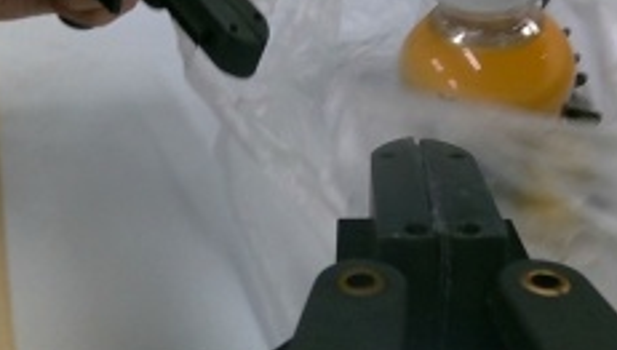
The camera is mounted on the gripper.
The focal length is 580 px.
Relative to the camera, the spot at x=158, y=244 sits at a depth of 12.7 inches.
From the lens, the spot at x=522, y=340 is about 2.4 inches away.
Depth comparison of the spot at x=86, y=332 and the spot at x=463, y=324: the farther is the spot at x=86, y=332.
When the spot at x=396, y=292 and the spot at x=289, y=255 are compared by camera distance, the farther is the spot at x=289, y=255.
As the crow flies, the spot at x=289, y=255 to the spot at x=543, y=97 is 6.3 inches.
